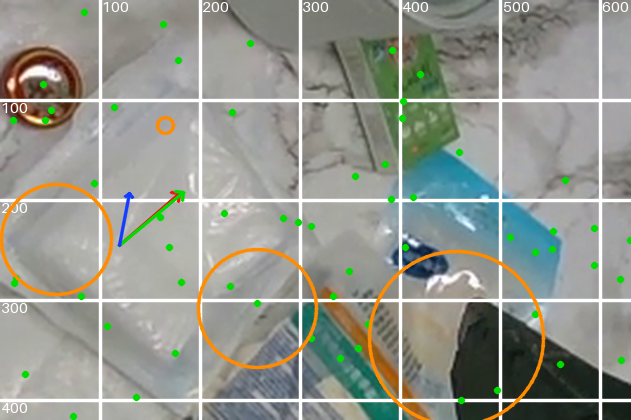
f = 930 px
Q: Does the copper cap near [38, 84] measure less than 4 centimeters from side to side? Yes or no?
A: Yes.
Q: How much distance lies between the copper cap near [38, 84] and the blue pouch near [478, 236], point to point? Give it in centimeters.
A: 20.0 centimeters.
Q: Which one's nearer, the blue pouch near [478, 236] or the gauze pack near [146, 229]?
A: The gauze pack.
